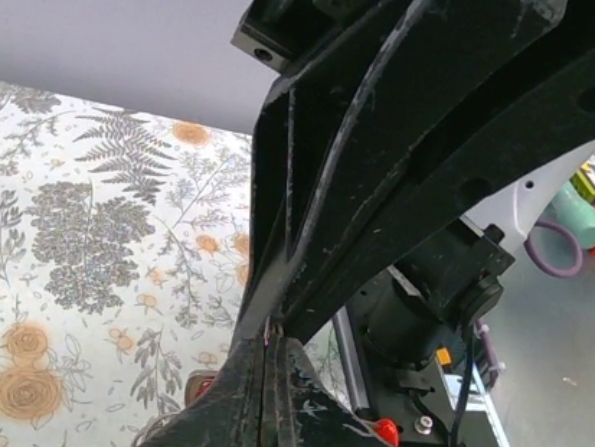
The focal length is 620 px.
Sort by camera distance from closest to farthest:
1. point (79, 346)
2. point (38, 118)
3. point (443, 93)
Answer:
point (443, 93), point (79, 346), point (38, 118)

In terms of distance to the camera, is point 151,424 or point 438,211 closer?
point 438,211

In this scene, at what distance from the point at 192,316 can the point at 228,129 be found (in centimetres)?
31.9

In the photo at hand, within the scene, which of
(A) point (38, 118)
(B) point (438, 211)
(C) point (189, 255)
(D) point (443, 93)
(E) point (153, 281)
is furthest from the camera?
(A) point (38, 118)

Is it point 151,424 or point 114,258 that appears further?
point 114,258

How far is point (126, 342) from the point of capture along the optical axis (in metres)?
0.45

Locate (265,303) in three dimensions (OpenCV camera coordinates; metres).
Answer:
(-0.009, 0.021, 0.164)

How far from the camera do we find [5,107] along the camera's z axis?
0.61 m

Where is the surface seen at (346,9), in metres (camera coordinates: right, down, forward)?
(0.011, -0.049, 0.147)

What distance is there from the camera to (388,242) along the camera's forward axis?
0.503 ft

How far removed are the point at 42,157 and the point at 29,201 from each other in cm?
6.4

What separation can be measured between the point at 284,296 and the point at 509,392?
1.464 ft

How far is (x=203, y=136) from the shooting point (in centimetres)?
69.1

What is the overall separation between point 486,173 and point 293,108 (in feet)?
0.18

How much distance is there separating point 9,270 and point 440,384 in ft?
1.16

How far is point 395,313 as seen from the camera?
1.599 feet

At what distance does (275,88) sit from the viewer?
190 millimetres

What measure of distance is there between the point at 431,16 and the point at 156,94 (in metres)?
0.63

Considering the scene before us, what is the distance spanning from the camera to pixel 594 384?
0.59 metres

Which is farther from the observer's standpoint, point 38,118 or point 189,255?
point 38,118

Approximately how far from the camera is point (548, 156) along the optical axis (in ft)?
0.45

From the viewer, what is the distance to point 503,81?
0.428 feet

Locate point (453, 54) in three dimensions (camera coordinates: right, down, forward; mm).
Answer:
(29, -32, 120)
